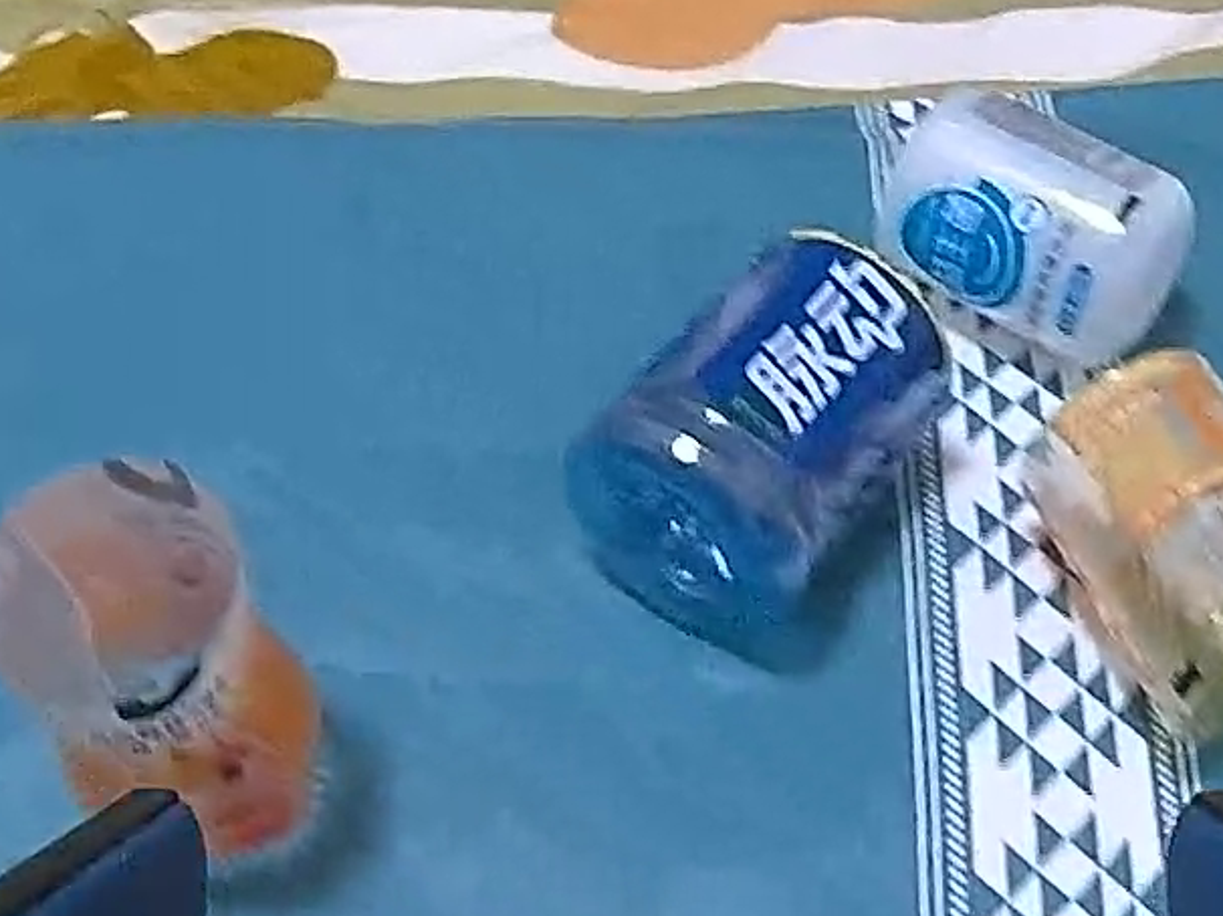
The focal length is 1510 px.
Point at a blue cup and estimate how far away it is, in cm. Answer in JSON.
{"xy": [773, 459], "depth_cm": 33.7}
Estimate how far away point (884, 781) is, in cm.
34.9
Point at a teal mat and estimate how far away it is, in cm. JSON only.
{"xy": [491, 337], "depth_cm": 43.9}
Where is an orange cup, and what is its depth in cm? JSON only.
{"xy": [148, 640], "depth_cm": 27.3}
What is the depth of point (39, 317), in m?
0.45
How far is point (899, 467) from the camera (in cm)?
37.5
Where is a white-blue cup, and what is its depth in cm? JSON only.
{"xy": [1036, 237], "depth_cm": 39.6}
